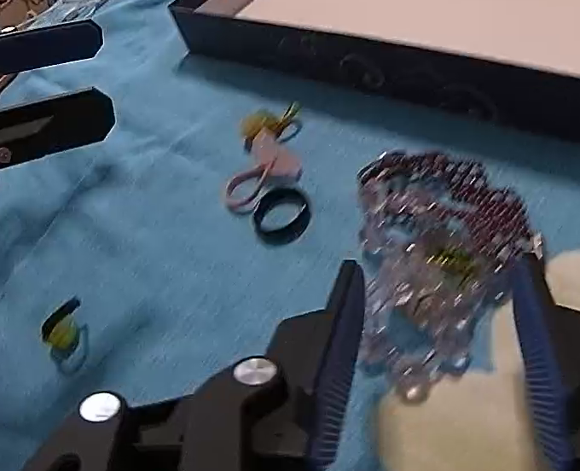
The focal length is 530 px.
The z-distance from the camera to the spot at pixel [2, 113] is 14.8 cm.
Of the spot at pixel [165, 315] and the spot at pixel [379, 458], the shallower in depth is the spot at pixel [379, 458].
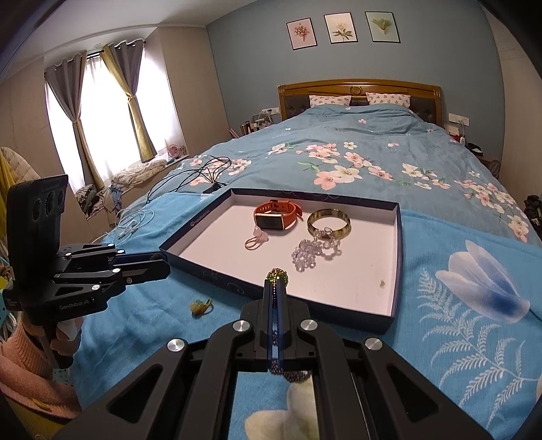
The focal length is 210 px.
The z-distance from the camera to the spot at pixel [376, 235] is 25.5 cm.
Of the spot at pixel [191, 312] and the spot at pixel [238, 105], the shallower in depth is the spot at pixel [191, 312].
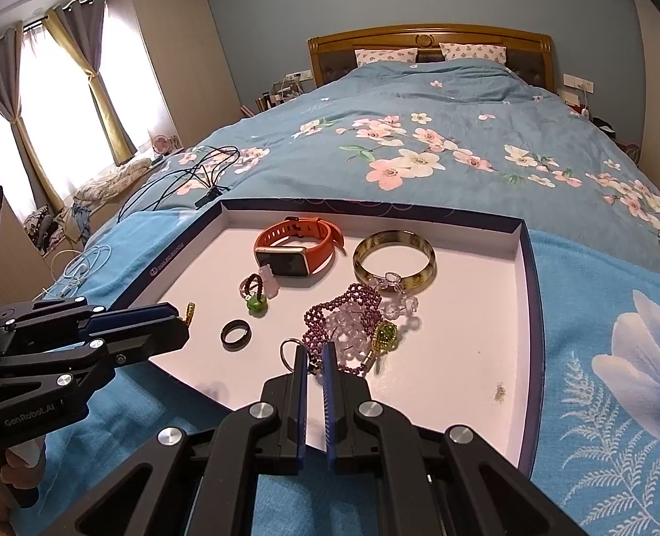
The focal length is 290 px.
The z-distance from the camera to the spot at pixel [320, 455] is 12.3 cm.
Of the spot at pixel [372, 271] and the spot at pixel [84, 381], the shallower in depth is the spot at pixel [84, 381].
